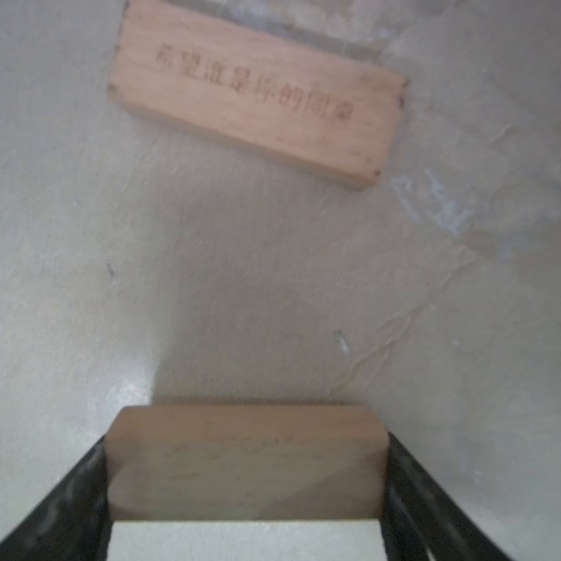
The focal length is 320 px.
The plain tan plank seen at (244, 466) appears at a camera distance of eight centimetres.
